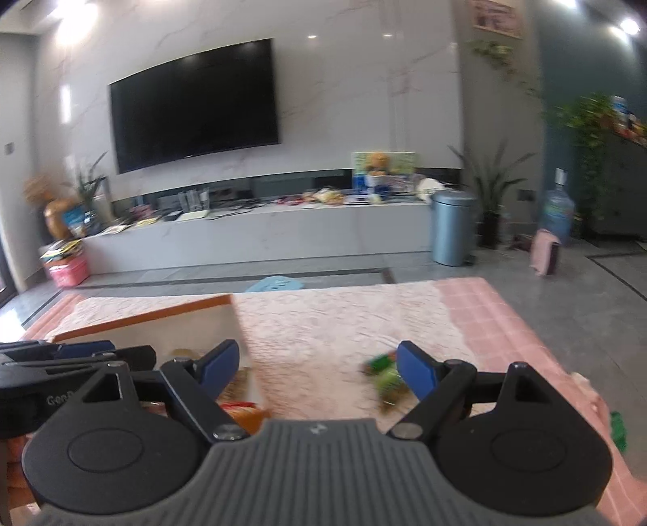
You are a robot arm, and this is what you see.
### In terms of distance from the camera, does pixel 429,153 exceed pixel 273,507? Answer yes or no.
Yes.

### In terms of distance from the camera, does pixel 445,288 exceed pixel 136,191? Answer yes or no.
No.

### In terms of distance from the camera, does pixel 275,356 exceed pixel 351,32? Answer yes or no.
No.

